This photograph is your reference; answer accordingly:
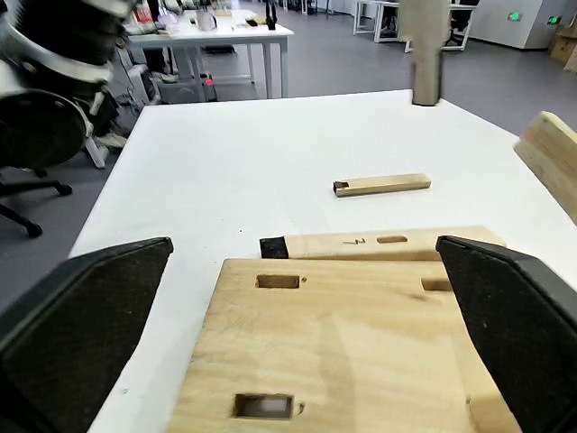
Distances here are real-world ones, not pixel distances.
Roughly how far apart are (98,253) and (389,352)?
17.9 centimetres

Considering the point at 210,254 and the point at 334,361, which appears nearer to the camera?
the point at 334,361

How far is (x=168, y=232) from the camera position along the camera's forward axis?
0.321 m

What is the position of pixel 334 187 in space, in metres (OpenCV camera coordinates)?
(0.049, -0.057, 0.366)

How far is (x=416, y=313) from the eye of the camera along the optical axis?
20.7 cm

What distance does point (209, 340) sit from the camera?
0.633ft

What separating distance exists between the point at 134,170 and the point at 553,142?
0.488 metres

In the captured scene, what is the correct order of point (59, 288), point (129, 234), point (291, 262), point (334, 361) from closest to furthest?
point (59, 288) < point (334, 361) < point (291, 262) < point (129, 234)

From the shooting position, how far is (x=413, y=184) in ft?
1.194

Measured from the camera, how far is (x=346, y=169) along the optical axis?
1.384 feet

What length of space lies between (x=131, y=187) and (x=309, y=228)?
0.902 ft

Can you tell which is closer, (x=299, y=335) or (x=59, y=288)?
(x=59, y=288)

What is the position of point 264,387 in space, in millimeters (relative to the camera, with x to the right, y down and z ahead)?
(-21, 99, 172)

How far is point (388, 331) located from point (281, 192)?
0.781ft

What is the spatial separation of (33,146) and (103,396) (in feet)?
0.854

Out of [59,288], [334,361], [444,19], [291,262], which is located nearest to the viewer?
[59,288]

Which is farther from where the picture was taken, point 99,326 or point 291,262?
point 291,262

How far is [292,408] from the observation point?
0.163 m

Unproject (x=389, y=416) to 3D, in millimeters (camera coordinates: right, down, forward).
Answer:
(52, 107, 158)

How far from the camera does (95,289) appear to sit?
64 mm

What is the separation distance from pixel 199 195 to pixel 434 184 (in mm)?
324

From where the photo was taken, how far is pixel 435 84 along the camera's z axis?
121mm

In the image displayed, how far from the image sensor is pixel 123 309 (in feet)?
0.239
